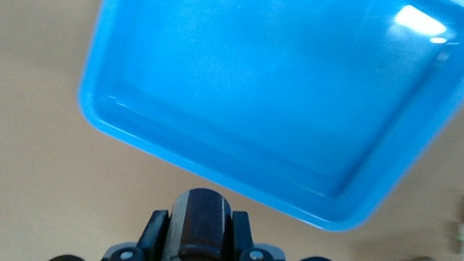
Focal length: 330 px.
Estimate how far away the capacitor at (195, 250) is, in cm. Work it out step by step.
True size ~ 2.6 cm
Opposite edges: (163, 246), (232, 255)
Size in pixels = sqrt((232 - 163)**2 + (255 - 246)**2) = 70 px
Distance = focal length * true size / size in pixels = 330 * 2.6 / 70 = 12.3 cm
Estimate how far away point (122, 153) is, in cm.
39.2
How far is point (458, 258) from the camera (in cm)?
39.9
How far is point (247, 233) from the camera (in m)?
0.14
